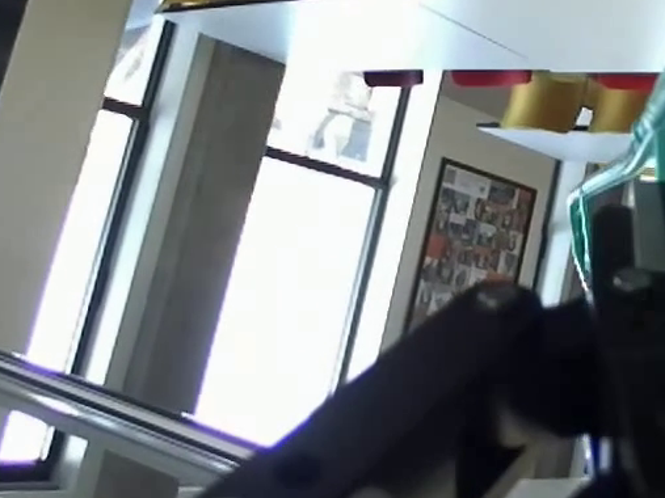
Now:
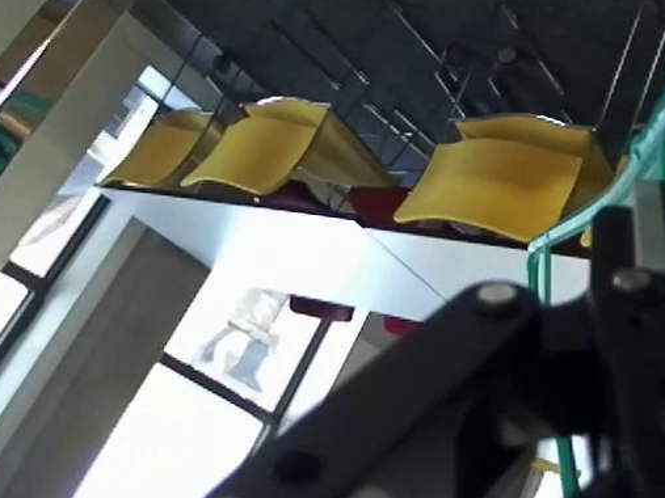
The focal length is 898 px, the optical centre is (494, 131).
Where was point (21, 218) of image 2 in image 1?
[97, 58]
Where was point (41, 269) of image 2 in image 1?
[136, 98]
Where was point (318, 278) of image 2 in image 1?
[384, 51]
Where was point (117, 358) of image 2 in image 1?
[226, 163]
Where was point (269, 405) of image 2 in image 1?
[376, 172]
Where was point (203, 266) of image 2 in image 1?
[278, 63]
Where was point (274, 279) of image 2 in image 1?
[346, 60]
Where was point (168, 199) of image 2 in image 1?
[225, 10]
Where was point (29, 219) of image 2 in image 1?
[108, 57]
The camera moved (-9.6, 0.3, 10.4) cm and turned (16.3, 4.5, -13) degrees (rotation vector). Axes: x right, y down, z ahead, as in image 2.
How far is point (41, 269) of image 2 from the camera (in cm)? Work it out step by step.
In image 1: (136, 98)
Lens distortion: small
With the camera's turn undone = (136, 98) rotated by (-16.3, -4.5, 13) degrees = (32, 265)
Shift in x = 32 - 41 = -9 px, too small to triangulate
Depth: about 395.5 cm
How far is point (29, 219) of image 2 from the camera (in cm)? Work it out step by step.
In image 1: (108, 57)
Lens distortion: small
With the camera's turn undone = (108, 57) rotated by (-16.3, -4.5, 13) degrees = (19, 217)
Shift in x = 19 - 29 = -10 px
Pixels from centre = 19 - 494 = -475 px
Depth = (focal length * move right - pixels from centre * move ahead) / shift = (898 * (-9.6) - (-475) * 10.4) / (-10) = (-8620.8 - (-4940)) / (-10) = -3680.8 / (-10) = 368.1 cm
